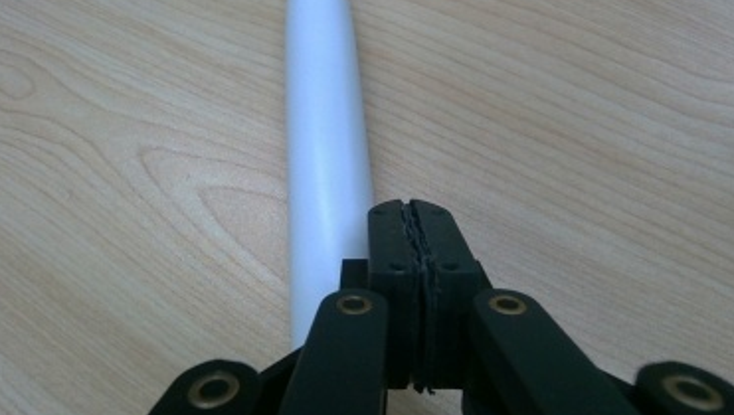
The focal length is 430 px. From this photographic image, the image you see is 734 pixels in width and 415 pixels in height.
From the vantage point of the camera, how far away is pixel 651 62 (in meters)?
0.157

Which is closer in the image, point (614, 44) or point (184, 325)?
point (184, 325)

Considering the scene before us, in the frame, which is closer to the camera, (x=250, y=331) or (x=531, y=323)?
(x=531, y=323)

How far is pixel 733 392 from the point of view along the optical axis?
2.09 inches

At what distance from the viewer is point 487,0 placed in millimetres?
169

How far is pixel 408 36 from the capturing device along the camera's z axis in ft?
0.539

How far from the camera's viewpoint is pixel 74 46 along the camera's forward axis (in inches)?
6.60

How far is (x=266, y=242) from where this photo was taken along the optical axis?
5.34 inches

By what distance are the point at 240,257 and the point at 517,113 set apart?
0.346 ft

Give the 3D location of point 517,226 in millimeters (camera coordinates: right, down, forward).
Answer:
(47, 6, 135)

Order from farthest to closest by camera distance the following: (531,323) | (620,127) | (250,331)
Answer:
(620,127), (250,331), (531,323)

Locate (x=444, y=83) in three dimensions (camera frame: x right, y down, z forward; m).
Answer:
(0.028, -0.045, 0.156)

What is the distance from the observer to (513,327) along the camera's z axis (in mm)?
64

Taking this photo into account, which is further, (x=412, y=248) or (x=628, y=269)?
(x=628, y=269)

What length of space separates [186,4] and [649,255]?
19.2cm

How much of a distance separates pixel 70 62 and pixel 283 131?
9.1 cm

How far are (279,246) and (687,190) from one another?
132mm

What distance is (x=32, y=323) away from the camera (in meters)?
0.128

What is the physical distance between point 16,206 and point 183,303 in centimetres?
6.9

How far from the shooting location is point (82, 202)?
0.467 feet

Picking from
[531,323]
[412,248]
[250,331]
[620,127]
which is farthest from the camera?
[620,127]

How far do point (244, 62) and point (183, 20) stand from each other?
3.5 cm

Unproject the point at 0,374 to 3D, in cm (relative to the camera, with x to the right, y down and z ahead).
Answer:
(-10.5, 4.8, 12.3)
